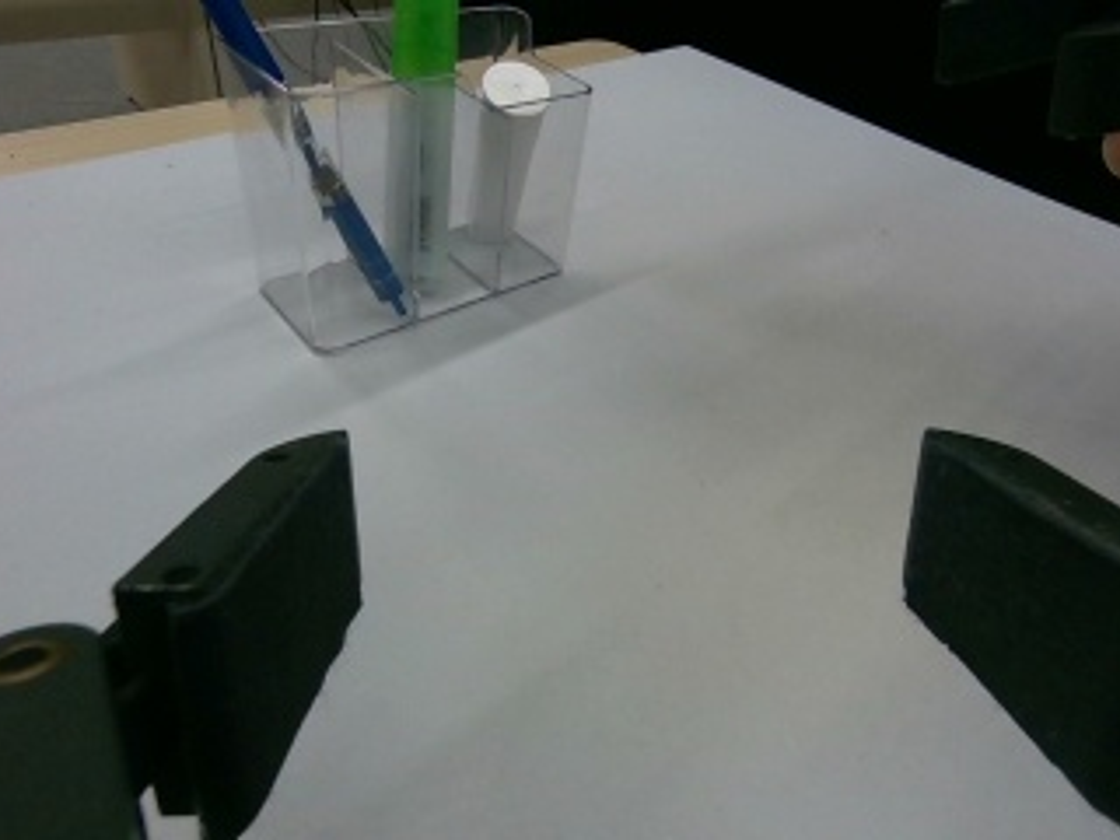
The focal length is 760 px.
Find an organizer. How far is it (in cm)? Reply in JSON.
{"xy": [344, 124], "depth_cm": 24.2}
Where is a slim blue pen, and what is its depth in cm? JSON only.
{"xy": [348, 232], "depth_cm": 26.8}
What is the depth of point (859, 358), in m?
0.345
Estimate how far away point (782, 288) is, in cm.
38.1
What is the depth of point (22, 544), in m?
0.219
